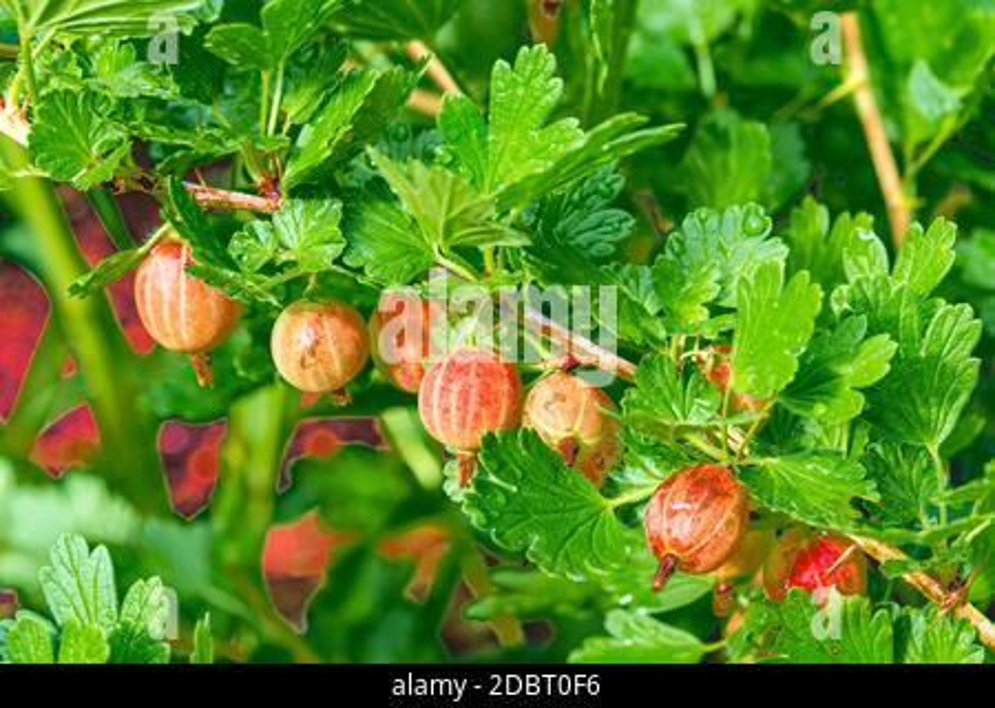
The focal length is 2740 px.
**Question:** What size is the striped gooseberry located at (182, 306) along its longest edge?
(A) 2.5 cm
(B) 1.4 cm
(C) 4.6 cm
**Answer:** A

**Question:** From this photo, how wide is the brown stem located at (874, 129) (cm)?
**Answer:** 0.4 cm

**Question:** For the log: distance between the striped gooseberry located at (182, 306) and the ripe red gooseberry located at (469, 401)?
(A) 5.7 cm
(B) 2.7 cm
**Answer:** A

